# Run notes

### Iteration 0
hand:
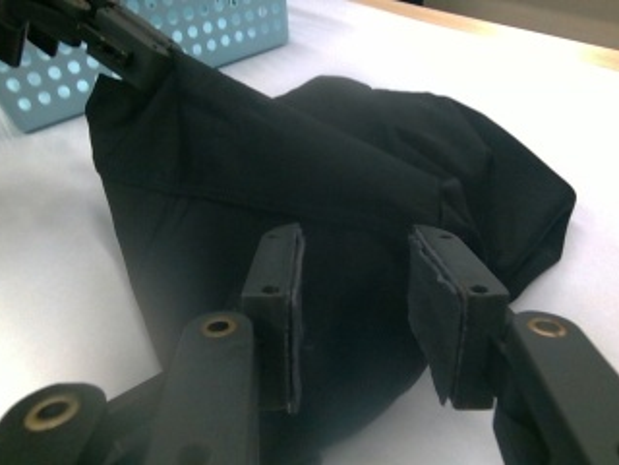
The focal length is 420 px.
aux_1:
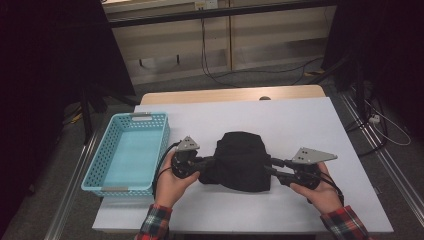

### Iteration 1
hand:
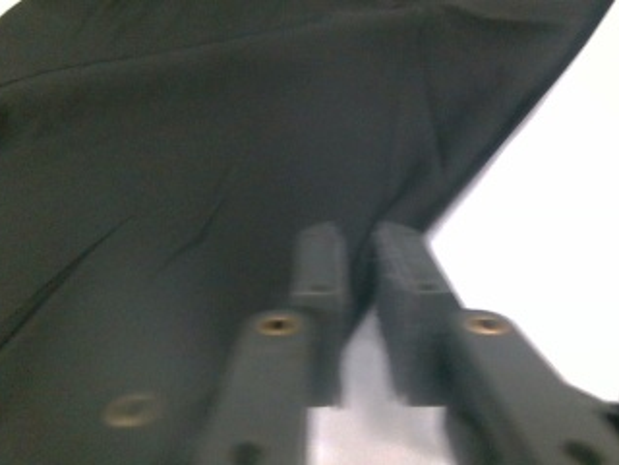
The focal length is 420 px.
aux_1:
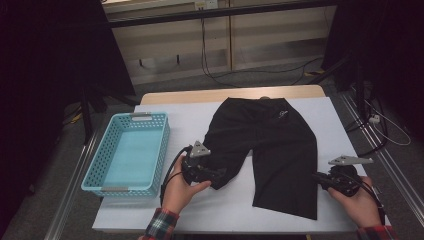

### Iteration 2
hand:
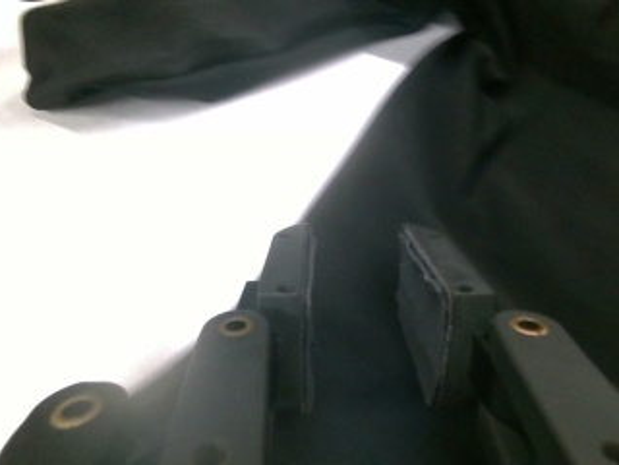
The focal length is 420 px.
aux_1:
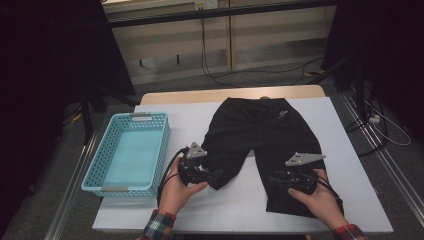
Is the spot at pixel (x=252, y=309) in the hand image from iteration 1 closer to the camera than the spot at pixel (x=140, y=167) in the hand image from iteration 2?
yes

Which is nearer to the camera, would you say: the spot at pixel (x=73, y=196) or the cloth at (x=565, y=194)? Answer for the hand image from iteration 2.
the cloth at (x=565, y=194)

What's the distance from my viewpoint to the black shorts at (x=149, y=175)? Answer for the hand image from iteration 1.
about 16.4 cm

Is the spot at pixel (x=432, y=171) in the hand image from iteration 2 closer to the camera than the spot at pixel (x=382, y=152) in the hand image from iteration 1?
yes

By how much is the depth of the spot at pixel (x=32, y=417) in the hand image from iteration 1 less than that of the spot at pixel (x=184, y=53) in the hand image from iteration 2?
6.3 cm

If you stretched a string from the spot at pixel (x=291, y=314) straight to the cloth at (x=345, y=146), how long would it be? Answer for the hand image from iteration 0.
about 12.3 cm

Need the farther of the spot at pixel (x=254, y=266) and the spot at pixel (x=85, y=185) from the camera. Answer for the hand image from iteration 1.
the spot at pixel (x=85, y=185)

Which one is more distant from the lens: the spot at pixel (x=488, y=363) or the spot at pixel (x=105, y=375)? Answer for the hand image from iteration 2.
the spot at pixel (x=105, y=375)

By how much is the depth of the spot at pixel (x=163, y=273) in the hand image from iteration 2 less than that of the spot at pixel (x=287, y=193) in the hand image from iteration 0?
3.5 cm

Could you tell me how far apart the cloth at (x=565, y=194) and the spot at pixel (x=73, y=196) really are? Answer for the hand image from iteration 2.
about 17.5 cm

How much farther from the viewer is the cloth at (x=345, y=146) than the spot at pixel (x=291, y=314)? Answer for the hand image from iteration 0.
about 11.0 cm

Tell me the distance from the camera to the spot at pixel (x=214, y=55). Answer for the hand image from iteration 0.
about 39.9 cm

